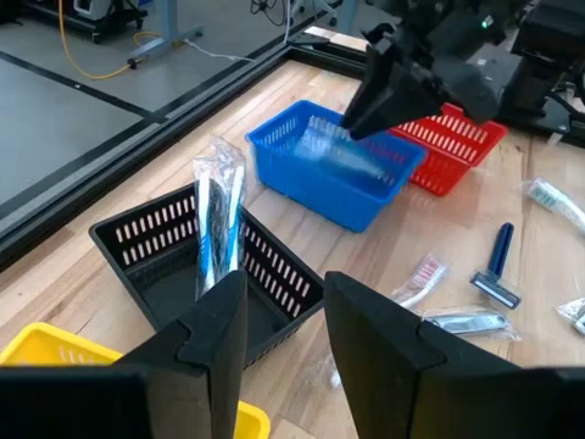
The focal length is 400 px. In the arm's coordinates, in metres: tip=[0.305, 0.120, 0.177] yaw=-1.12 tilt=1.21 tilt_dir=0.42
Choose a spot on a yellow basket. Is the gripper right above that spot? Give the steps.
Yellow basket: at (44, 346)
Spot straight below the gripper: below the picture
Offset right in the picture: about -0.125 m
Offset up in the picture: about 0.061 m
Picture right, in the arm's axes = (cos(yaw), sin(yaw)) = (cos(-1.12), sin(-1.12)) = (0.436, -0.900)
Picture up, in the arm's axes = (-sin(yaw), cos(yaw)) = (0.900, 0.436)
Move = offset right * picture right + offset up * picture up = -0.125 * (0.436, -0.900) + 0.061 * (0.900, 0.436) = (0.000, 0.139) m
New position = tip + move = (0.305, 0.120) + (0.000, 0.139) = (0.305, 0.259) m
Distance to move = sqrt(0.000^2 + 0.139^2) = 0.139 m
Lined up (within 0.02 m)? 0.139 >= 0.02, so no
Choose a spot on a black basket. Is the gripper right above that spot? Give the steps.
Black basket: at (144, 238)
Spot straight below the gripper: below the picture
Offset right in the picture: about -0.089 m
Offset up in the picture: about 0.171 m
Picture right, in the arm's axes = (cos(yaw), sin(yaw)) = (cos(-1.12), sin(-1.12)) = (0.436, -0.900)
Picture up, in the arm's axes = (-sin(yaw), cos(yaw)) = (0.900, 0.436)
Move = offset right * picture right + offset up * picture up = -0.089 * (0.436, -0.900) + 0.171 * (0.900, 0.436) = (0.115, 0.155) m
New position = tip + move = (0.305, 0.120) + (0.115, 0.155) = (0.420, 0.275) m
Distance to move = sqrt(0.115^2 + 0.155^2) = 0.193 m
Lined up (within 0.02 m)? 0.193 >= 0.02, so no
